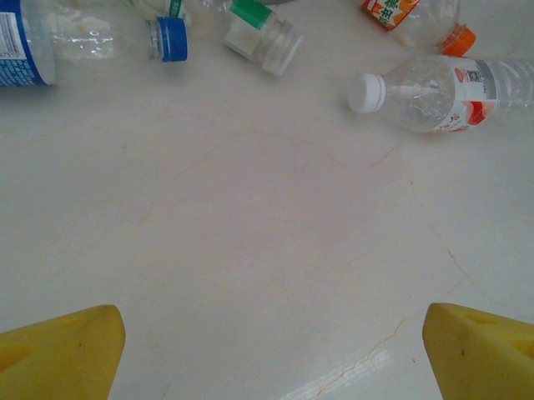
- Which direction, as seen by the camera, would carry the blue label near column 19, row 71 away from the white cap near column 368, row 91 rather than toward it: left or right?
A. left
B. right
- A. left
- In top-left-origin pixel coordinates, is the y of the white label near column 476, row 91 minus the y of the green label near column 251, row 12 positive or negative?
A. negative
B. positive
- B. positive
- To slide the blue label near column 19, row 71 away from the white cap near column 368, row 91, which way should I push it, left or right, from the camera's view?
A. left
B. right
- A. left
- Turn this picture upside down. Is the white label near column 476, row 91 then on the right or left of the green label near column 251, row 12?
A. right
B. left
- B. left
- If things can only be pushed leftward in the camera's view, which of the green label near column 251, row 12 or the white label near column 476, row 91 should be pushed to widen the gap between them?
A. the white label
B. the green label
- B. the green label
- Would a line sliding down from the top of the photo reach the green label near column 251, row 12 before the white label near column 476, row 91?
A. yes
B. no
- A. yes
